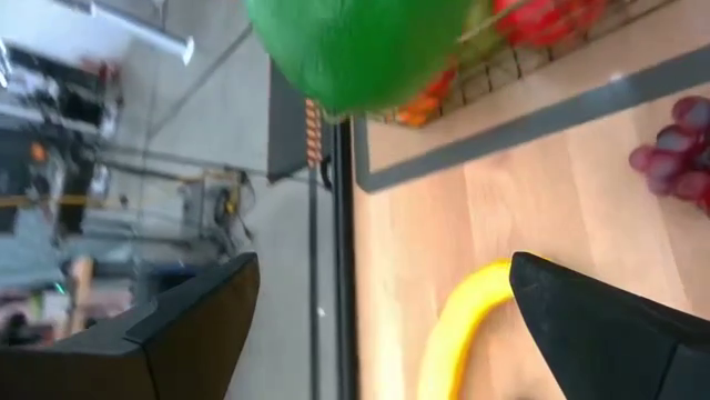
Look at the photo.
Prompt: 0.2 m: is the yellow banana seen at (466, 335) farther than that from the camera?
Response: Yes.

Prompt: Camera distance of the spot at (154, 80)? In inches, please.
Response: 193.5 in.

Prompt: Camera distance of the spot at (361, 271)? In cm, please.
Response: 43.5 cm.

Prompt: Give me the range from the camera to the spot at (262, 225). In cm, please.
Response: 230.3 cm.

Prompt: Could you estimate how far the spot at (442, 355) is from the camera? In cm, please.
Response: 30.4 cm.

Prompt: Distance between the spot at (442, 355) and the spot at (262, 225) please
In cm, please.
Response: 211.2 cm.

